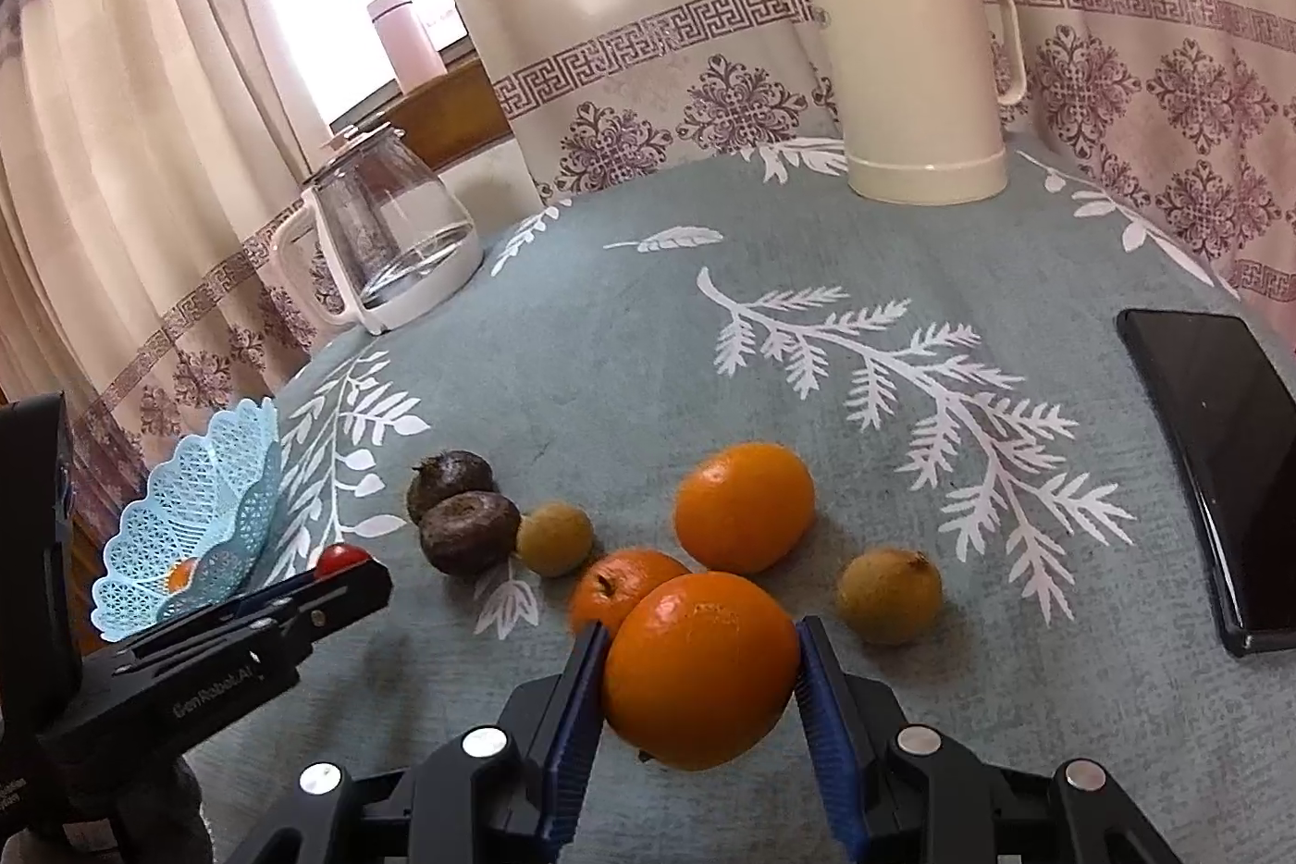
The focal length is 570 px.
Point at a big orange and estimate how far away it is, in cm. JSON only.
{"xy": [704, 660], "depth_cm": 9.7}
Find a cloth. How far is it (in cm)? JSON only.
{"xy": [678, 314], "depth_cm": 30.4}
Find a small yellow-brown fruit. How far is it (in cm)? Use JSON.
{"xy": [889, 594], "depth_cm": 13.8}
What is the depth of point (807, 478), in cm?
17.2
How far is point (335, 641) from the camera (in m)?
0.216
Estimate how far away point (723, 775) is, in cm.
13.6
